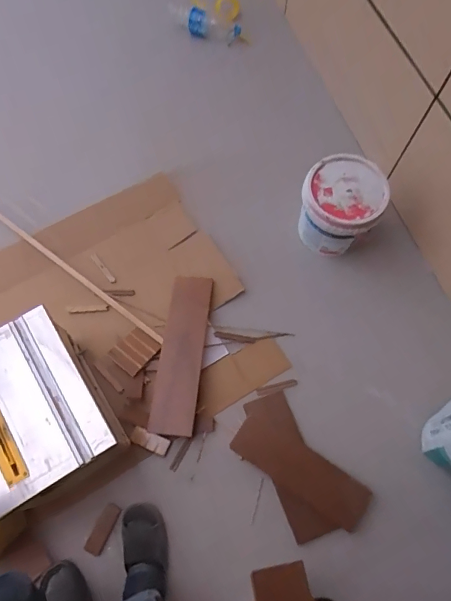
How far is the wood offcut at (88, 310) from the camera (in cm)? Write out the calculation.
Edges: (67, 310), (109, 308)
True span ≈ 13.4 cm
Apparent span = √((109 − 67)² + (310 − 308)²) = 42 px
Focal length ≈ 440 px
Distance from the camera = focal length × true span / apparent span = 440 × 13.4 / 42 = 140.4 cm
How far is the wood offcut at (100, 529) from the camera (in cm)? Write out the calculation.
Edges: (115, 504), (90, 554)
True span ≈ 15.1 cm
Apparent span = √((115 − 90)² + (554 − 504)²) = 56 px
Distance from the camera = focal length × true span / apparent span = 440 × 15.1 / 56 = 118.6 cm
